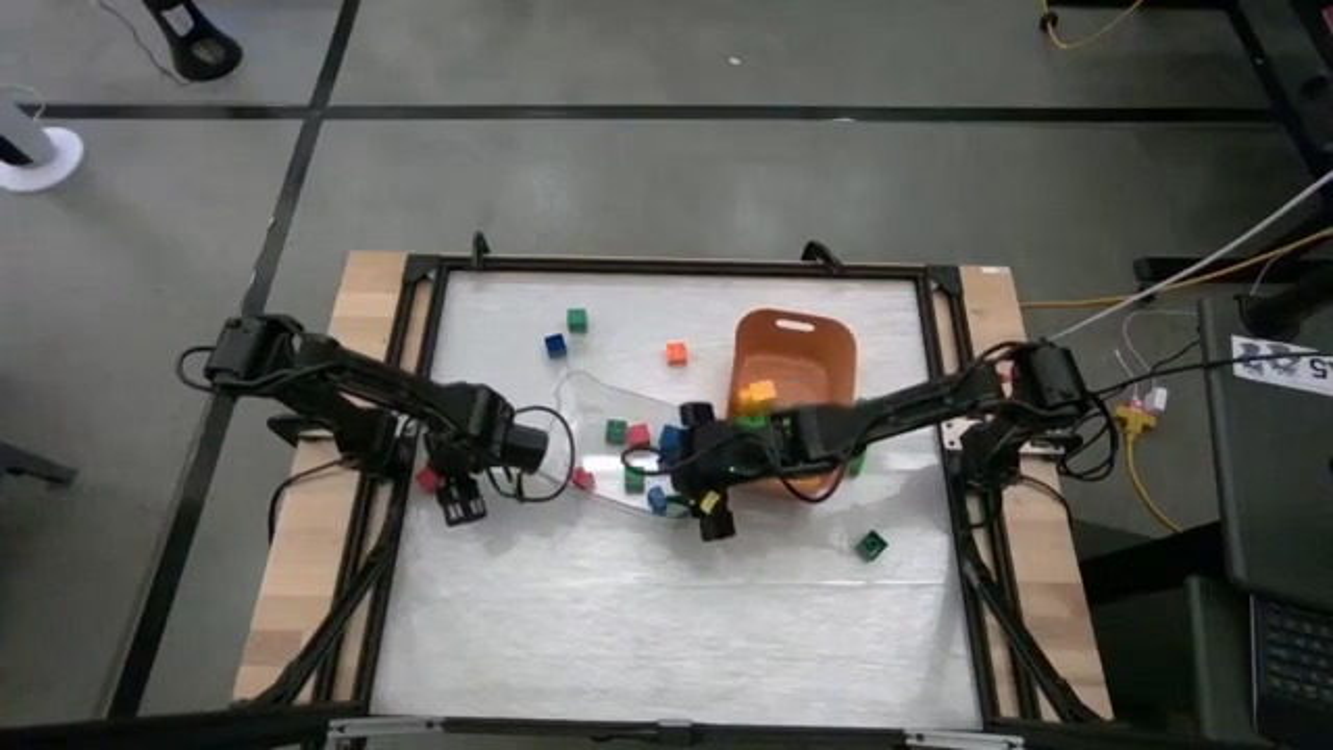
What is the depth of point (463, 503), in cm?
90.1
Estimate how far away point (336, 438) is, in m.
0.888
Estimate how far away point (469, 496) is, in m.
0.909
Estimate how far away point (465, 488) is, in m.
0.917
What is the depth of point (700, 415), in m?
0.875
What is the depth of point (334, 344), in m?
0.696
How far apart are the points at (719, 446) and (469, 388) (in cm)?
29.9
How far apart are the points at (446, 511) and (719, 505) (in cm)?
36.6
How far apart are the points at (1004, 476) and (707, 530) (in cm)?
42.3
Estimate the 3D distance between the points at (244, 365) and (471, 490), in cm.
34.1
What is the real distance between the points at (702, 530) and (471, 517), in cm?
31.5
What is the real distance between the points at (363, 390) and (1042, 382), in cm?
71.1
